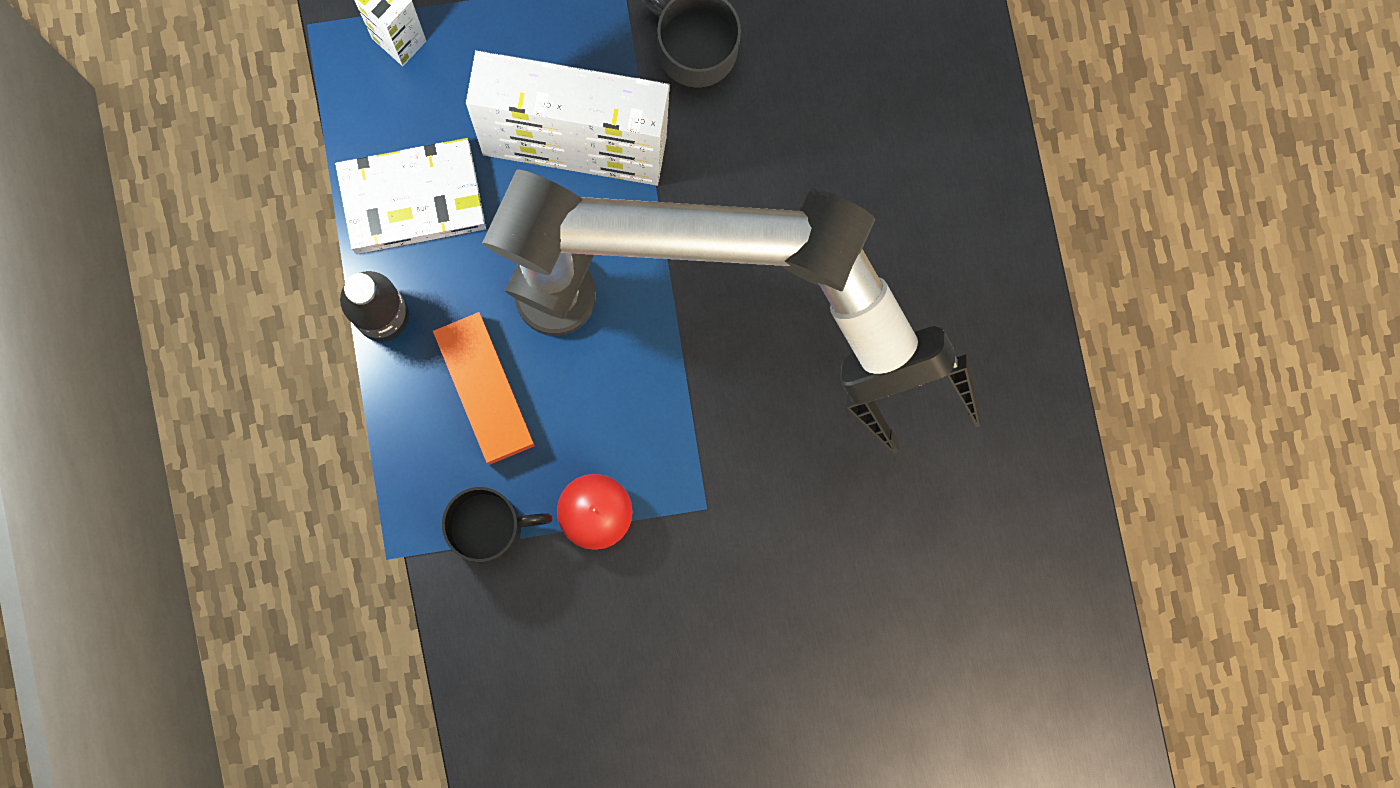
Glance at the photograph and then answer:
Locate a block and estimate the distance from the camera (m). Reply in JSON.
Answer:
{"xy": [483, 388], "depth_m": 2.837}

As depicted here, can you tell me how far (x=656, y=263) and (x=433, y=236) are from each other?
9.73 inches

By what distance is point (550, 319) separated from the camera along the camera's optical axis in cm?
285.3

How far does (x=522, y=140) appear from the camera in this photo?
2.766 meters

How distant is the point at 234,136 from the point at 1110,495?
54.90 inches

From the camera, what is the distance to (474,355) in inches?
111.81

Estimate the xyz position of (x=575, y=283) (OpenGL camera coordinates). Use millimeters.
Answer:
(-128, 113, -2680)

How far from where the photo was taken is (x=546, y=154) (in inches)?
111.27

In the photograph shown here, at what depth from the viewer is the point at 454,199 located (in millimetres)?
2853

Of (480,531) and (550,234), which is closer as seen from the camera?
(550,234)

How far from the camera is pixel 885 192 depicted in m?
2.912

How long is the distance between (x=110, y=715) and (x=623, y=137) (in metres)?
0.875

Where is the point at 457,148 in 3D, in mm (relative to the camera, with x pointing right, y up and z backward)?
(-265, 268, -2858)

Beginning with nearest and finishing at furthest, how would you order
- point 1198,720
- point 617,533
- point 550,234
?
point 550,234, point 617,533, point 1198,720

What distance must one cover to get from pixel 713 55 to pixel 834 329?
335 mm

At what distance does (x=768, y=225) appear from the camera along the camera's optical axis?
2.393m

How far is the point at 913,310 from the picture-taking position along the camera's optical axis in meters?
2.901

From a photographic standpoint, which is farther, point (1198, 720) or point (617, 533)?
point (1198, 720)
